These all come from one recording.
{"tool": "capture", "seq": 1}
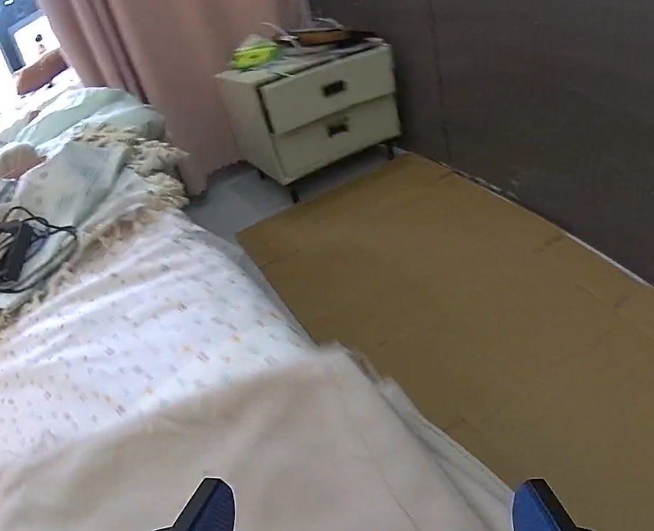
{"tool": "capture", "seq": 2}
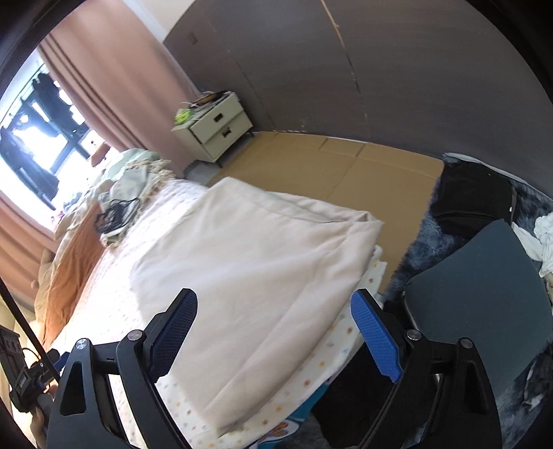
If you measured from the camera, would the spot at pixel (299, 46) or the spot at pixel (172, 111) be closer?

The spot at pixel (299, 46).

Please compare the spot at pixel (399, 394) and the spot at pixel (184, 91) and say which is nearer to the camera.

The spot at pixel (399, 394).

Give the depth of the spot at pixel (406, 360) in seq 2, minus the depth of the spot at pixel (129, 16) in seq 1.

-1.14 m.

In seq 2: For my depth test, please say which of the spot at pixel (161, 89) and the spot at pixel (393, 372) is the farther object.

The spot at pixel (161, 89).

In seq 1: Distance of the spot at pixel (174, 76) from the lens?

Approximately 1.35 m.

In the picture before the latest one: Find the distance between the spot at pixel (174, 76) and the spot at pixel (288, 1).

Approximately 0.49 m.

